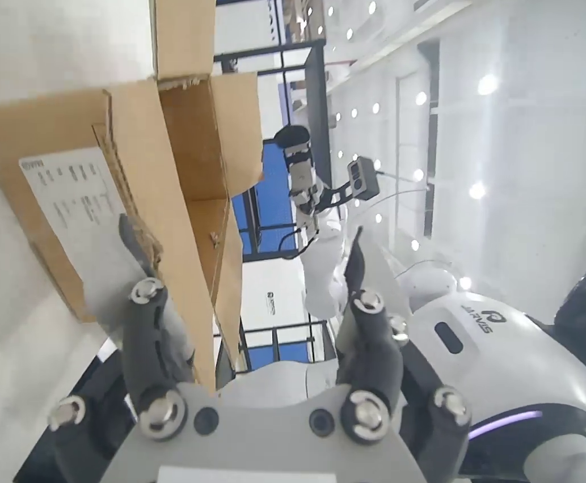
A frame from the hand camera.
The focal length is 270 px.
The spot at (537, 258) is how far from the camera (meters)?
3.99 metres.
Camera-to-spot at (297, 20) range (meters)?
5.50 metres.
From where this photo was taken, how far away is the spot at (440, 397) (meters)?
0.08 metres.
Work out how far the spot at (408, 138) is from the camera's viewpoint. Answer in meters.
5.42 metres.
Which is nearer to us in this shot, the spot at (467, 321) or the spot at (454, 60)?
The spot at (467, 321).
